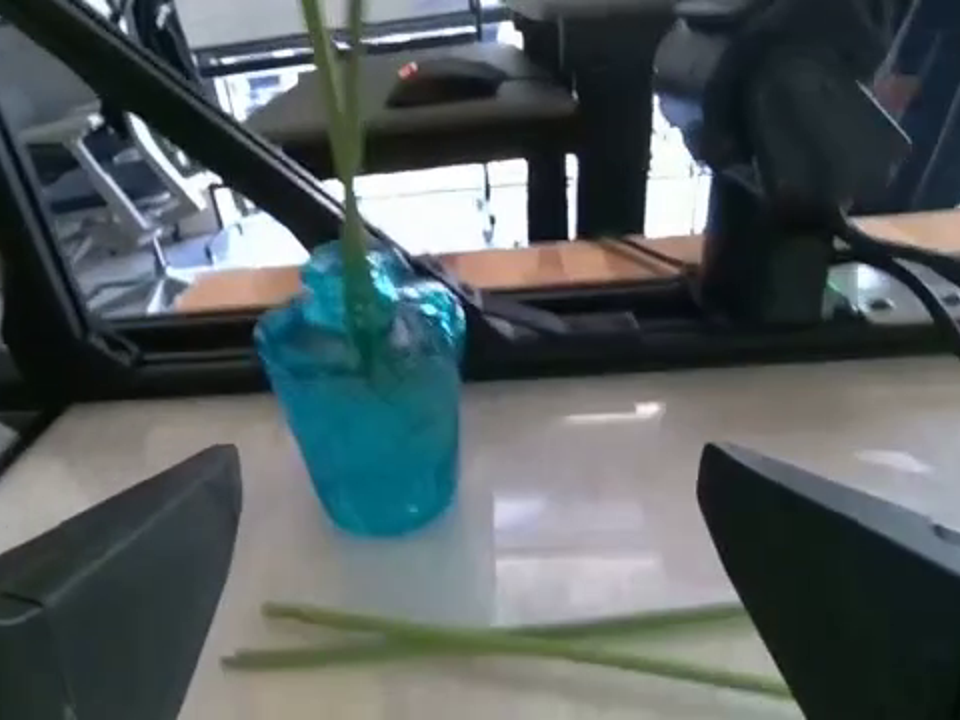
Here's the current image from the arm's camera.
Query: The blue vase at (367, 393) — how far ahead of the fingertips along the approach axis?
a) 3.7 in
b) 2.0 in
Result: a
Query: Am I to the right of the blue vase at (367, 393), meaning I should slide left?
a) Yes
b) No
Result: a
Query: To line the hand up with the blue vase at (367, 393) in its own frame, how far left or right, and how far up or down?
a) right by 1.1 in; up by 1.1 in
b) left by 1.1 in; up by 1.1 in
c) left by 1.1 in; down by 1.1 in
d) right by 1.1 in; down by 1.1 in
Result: c
